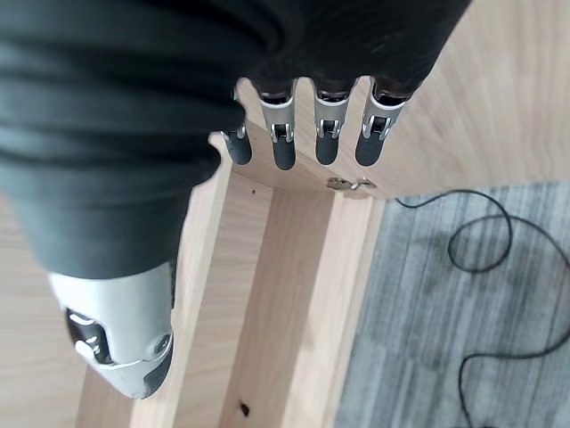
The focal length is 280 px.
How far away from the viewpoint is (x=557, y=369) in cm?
44.8

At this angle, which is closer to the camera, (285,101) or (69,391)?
(285,101)

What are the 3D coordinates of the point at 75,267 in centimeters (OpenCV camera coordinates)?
(-4.0, 0.8, 5.7)

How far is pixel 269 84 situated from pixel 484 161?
0.468m

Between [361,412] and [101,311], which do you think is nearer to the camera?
[101,311]

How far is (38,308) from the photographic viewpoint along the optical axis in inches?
21.64

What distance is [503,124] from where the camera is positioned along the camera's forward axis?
32.4cm

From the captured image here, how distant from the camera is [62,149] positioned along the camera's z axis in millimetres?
46

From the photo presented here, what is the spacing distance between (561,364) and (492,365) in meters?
0.099

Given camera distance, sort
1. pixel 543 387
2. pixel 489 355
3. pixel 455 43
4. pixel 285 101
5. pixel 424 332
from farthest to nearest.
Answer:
1. pixel 424 332
2. pixel 489 355
3. pixel 543 387
4. pixel 455 43
5. pixel 285 101

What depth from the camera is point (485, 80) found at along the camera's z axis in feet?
0.858

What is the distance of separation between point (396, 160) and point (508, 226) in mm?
275

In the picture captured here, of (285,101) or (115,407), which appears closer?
(285,101)

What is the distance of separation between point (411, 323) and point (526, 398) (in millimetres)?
211

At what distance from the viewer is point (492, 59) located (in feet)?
0.773

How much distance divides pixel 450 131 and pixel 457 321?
0.398 metres

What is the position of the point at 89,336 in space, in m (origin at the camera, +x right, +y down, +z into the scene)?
(-0.042, 0.025, 0.065)

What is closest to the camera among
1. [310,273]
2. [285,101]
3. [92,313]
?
[92,313]

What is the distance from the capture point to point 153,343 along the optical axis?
0.248ft

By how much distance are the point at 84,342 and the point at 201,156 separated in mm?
52

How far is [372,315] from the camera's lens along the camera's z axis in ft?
2.230

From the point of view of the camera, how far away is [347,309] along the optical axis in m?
0.656

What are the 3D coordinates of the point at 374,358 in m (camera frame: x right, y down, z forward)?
(0.242, 0.307, 0.660)
